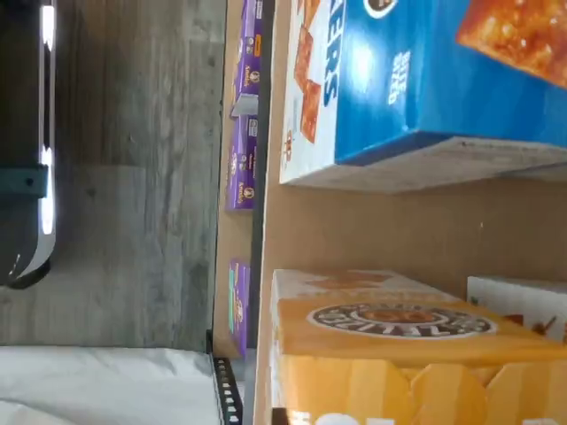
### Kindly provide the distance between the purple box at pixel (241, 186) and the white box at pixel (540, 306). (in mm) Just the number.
557

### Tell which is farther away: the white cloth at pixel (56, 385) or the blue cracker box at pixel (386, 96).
white cloth

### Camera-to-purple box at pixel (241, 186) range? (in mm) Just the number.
791

